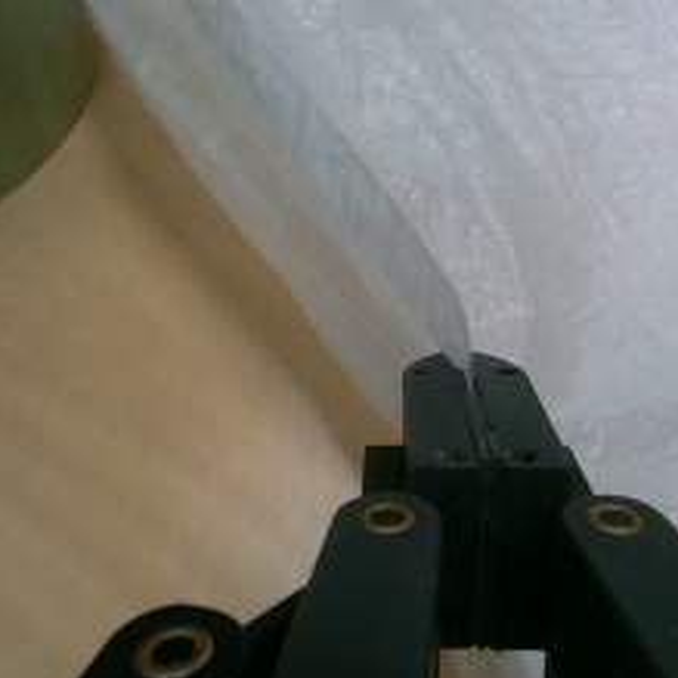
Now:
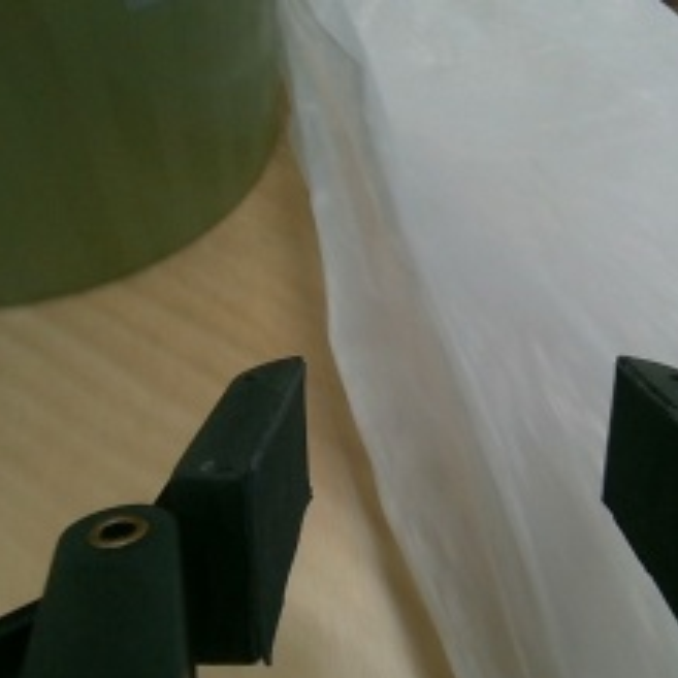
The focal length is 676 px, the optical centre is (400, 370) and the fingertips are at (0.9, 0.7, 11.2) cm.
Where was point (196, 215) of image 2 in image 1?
[14, 155]
